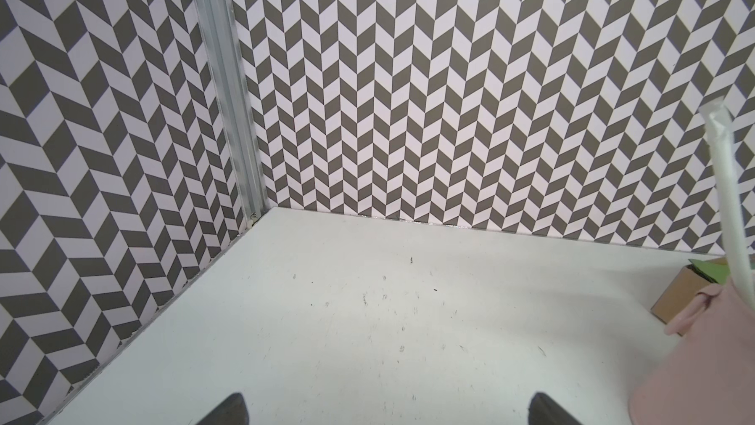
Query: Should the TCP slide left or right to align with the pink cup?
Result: Right, as far as I can tell.
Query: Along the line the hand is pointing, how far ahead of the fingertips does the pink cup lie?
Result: Approx. 5.3 centimetres.
